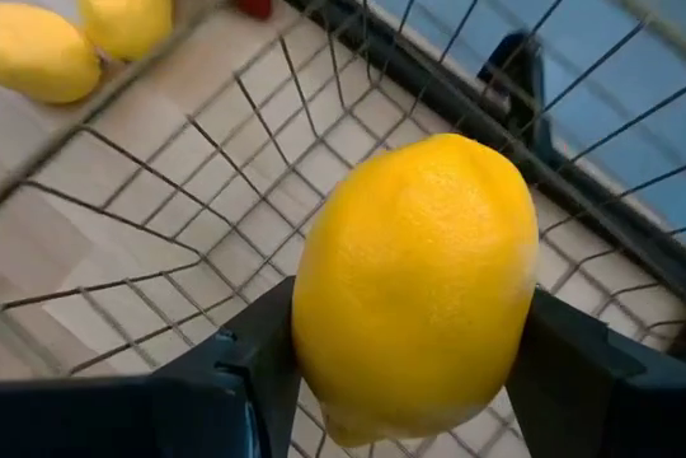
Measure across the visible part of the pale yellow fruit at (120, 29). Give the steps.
True size ≈ 4.6 cm
Edges: (84, 29), (170, 29)
Apparent size = 170 − 84 = 86 px
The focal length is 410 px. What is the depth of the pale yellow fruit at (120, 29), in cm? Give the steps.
Distance from the camera = focal length × true size ÷ apparent size = 410 × 4.6 ÷ 86 = 21.9 cm
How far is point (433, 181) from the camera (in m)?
0.078
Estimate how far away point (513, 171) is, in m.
0.087
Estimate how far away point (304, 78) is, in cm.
26.6
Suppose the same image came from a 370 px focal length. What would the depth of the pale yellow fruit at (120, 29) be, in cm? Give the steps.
Distance from the camera = focal length × true size ÷ apparent size = 370 × 4.6 ÷ 86 = 19.8 cm
